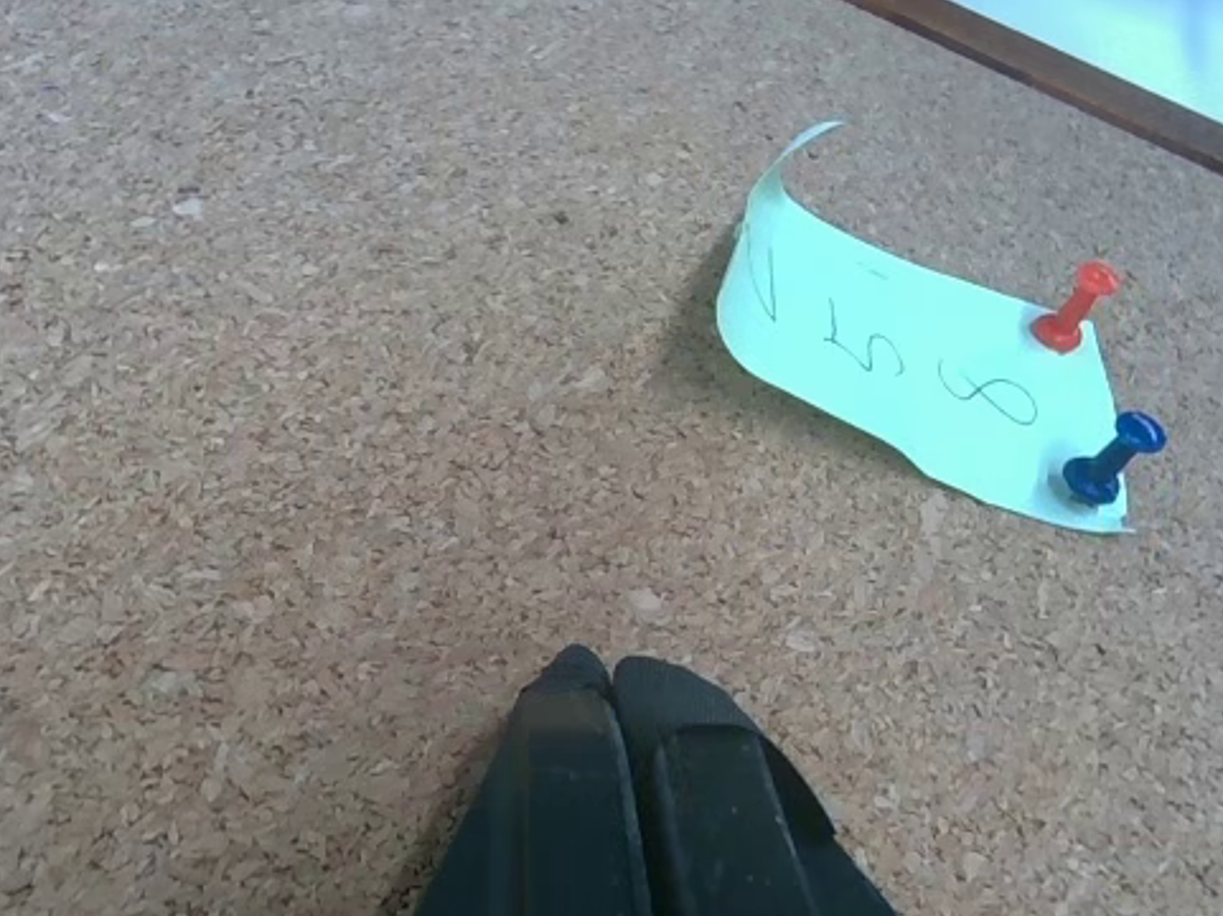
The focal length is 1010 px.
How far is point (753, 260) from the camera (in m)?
0.156
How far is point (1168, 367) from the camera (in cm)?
16.8
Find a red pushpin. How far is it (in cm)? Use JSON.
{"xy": [1081, 298], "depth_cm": 15.6}
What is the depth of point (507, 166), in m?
0.161
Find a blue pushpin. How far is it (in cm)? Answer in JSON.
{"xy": [1114, 454], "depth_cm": 13.5}
